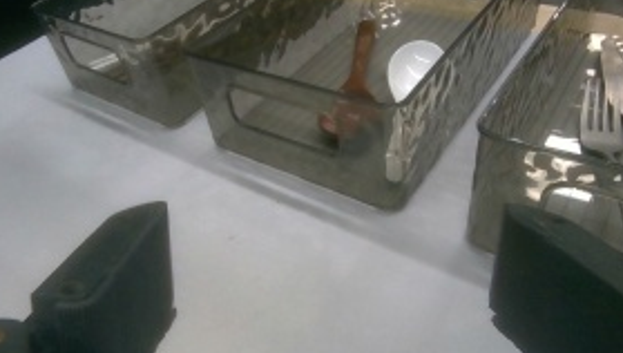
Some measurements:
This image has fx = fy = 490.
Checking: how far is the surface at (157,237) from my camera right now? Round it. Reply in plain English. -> 9 cm or so.
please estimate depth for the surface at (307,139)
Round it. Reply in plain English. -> It's about 32 cm away.
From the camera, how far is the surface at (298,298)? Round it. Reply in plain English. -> 25 cm or so.
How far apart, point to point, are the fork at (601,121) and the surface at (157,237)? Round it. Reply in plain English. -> I'd say 32 cm.
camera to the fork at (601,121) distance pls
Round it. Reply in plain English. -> I'd estimate 32 cm.
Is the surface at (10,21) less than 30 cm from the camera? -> No
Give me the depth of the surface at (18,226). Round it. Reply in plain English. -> Looks like 32 cm.
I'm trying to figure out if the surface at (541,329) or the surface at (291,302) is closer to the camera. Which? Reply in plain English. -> The surface at (541,329), it seems.
